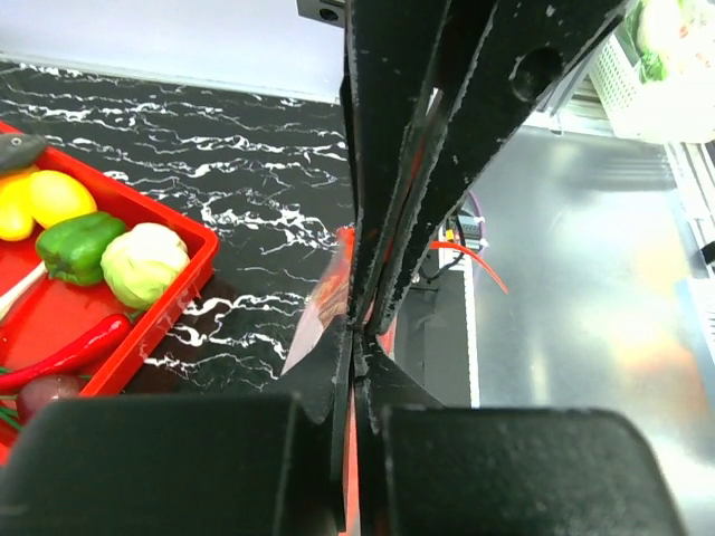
- real distance the surface at (513, 390) to the surface at (407, 112) (cm): 52
- the surface at (407, 80) depth estimate (cm): 8
- estimated depth of the surface at (513, 390) (cm): 54
- straight-line distance the surface at (441, 182) to the surface at (407, 80) (cm): 2
- Distance (the surface at (651, 201), the surface at (600, 233)) (cm): 14
- the surface at (600, 233) distance to camera (cm): 67
- the surface at (407, 112) observed depth (cm): 9
